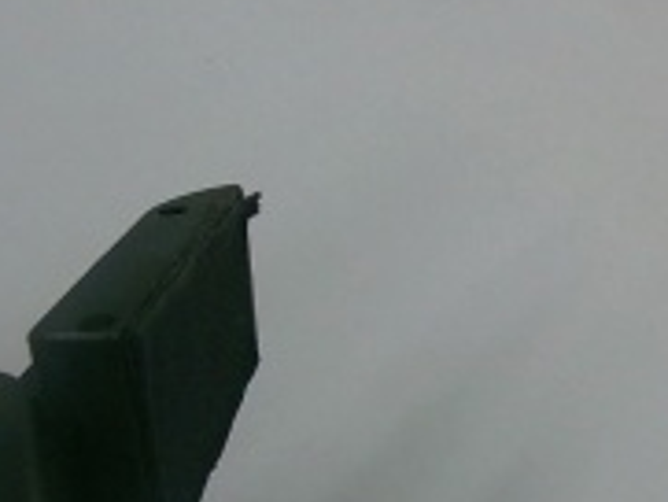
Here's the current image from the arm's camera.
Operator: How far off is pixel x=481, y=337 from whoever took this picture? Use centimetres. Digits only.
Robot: 20
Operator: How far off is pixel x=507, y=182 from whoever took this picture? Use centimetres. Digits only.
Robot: 23
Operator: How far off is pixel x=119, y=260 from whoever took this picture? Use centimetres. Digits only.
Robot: 9
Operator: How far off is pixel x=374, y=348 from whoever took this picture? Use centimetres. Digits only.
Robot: 19
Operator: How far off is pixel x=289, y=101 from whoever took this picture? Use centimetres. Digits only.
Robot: 23
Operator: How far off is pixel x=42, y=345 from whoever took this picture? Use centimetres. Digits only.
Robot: 8
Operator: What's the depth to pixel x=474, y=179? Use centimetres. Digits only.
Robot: 22
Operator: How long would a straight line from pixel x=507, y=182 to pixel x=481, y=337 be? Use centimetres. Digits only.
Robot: 5
